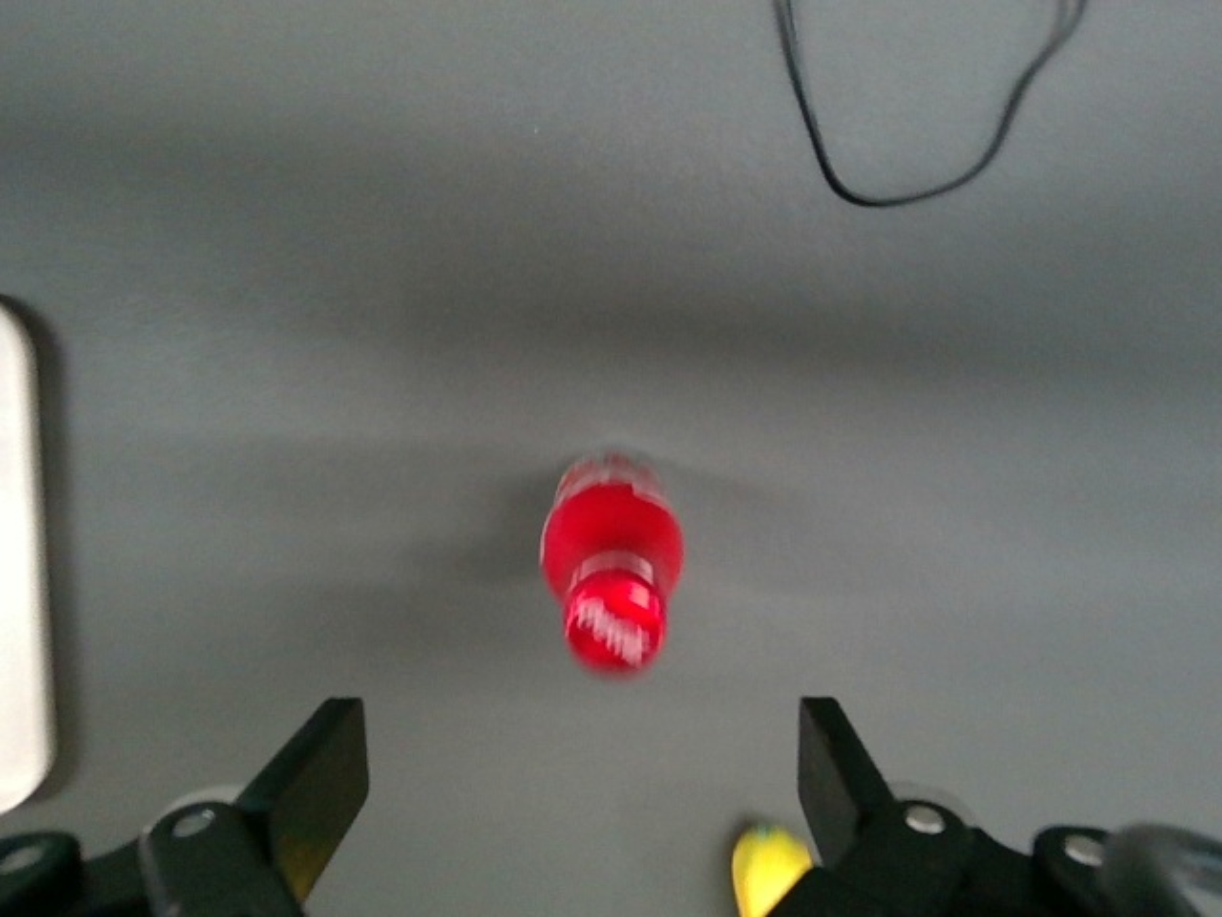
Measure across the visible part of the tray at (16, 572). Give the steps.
True size ~ 23.8 cm
Edge pixels: (28, 333), (28, 799)
Size in the image = 799 - 333 = 466 px
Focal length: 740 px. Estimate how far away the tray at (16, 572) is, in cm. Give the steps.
Depth = focal length * true size / size in the image = 740 * 23.8 / 466 = 37.8 cm
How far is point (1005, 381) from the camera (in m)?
0.373
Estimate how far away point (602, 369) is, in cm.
36.4
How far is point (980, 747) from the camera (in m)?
0.398
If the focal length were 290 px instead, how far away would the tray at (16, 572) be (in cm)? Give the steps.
Depth = focal length * true size / size in the image = 290 * 23.8 / 466 = 14.8 cm
